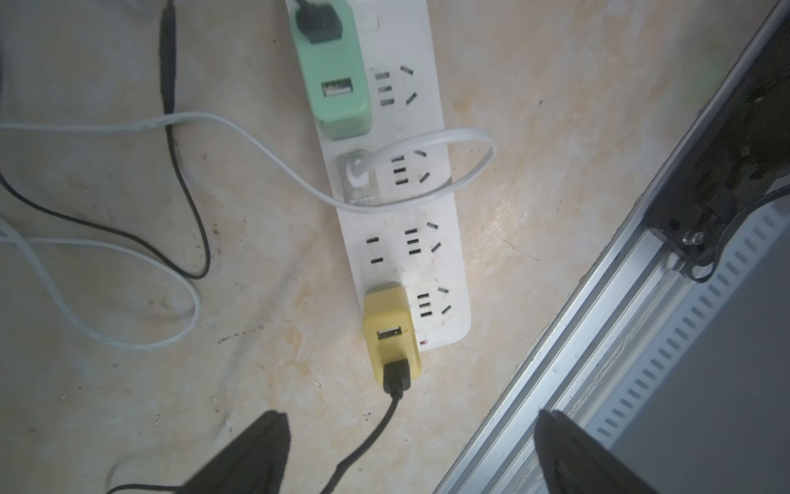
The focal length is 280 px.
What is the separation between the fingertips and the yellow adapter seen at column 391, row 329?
0.054 m from the fingertips.
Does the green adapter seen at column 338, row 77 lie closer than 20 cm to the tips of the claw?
Yes.
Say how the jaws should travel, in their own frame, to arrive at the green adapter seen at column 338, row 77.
You'd move 0.025 m to the left, 0.096 m up and 0.070 m forward.
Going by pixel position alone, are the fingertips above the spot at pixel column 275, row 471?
Yes.
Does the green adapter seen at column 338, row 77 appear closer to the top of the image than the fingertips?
Yes.
